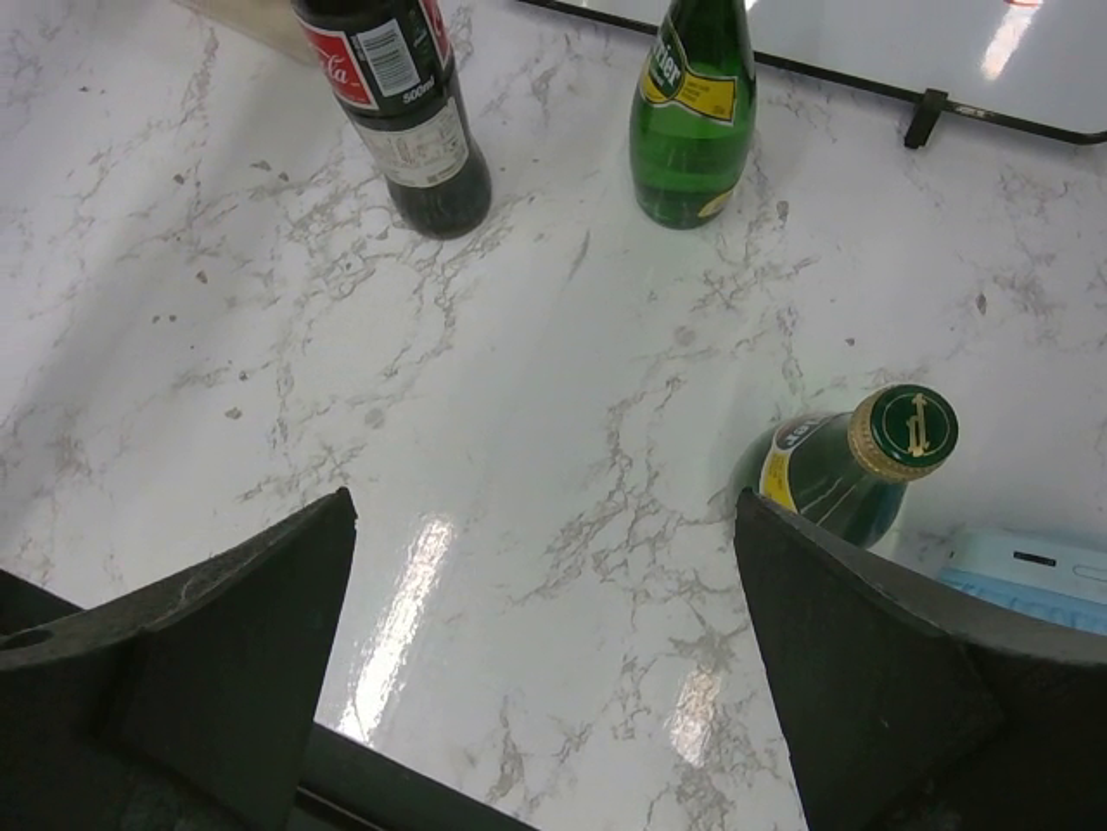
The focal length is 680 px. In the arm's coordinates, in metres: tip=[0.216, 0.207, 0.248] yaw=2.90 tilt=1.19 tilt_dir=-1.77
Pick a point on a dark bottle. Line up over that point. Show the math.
Dark bottle: at (386, 56)
Where the gripper would land: (599, 588)
Error right in the picture ≈ -0.078 m
Error up in the picture ≈ 0.219 m
Picture right, in the arm's axes = (cos(yaw), sin(yaw)) = (cos(2.90), sin(2.90)) = (-0.971, 0.239)
Picture up, in the arm's axes = (-sin(yaw), cos(yaw)) = (-0.239, -0.971)
Move = error right * picture right + error up * picture up = -0.078 * (-0.971, 0.239) + 0.219 * (-0.239, -0.971) = (0.023, -0.231) m
Target = tip + move = (0.216, 0.207) + (0.023, -0.231) = (0.239, -0.024) m
Length of the move = sqrt(0.023^2 + (-0.231)^2) = 0.232 m
Lined up to begin with (within 0.02 m)? 0.232 >= 0.02, so no
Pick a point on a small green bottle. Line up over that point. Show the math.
Small green bottle: at (694, 108)
Where the gripper would land: (599, 588)
Error right in the picture ≈ 0.060 m
Error up in the picture ≈ 0.219 m
Picture right, in the arm's axes = (cos(yaw), sin(yaw)) = (cos(2.90), sin(2.90)) = (-0.971, 0.239)
Picture up, in the arm's axes = (-sin(yaw), cos(yaw)) = (-0.239, -0.971)
Move = error right * picture right + error up * picture up = 0.060 * (-0.971, 0.239) + 0.219 * (-0.239, -0.971) = (-0.111, -0.198) m
Target = tip + move = (0.216, 0.207) + (-0.111, -0.198) = (0.105, 0.009) m
Length of the move = sqrt((-0.111)^2 + (-0.198)^2) = 0.227 m
Lined up to begin with (within 0.02 m)? 0.227 >= 0.02, so no
